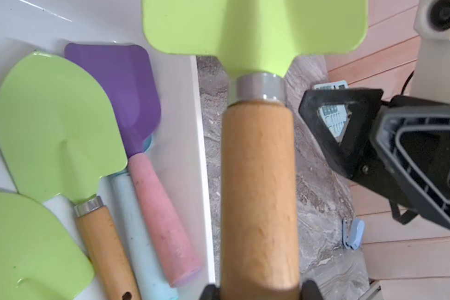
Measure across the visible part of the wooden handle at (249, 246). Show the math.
True span ≈ 1.9 cm
Edge pixels: (220, 246), (298, 246)
Apparent span = 298 - 220 = 78 px
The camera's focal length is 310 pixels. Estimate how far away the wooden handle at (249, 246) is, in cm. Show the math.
Distance = focal length × true span / apparent span = 310 × 1.9 / 78 = 7.6 cm
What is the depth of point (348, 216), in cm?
67.5
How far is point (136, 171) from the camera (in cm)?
24.8
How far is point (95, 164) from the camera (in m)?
0.236
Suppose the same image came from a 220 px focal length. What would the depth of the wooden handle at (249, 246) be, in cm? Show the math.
Distance = focal length × true span / apparent span = 220 × 1.9 / 78 = 5.4 cm
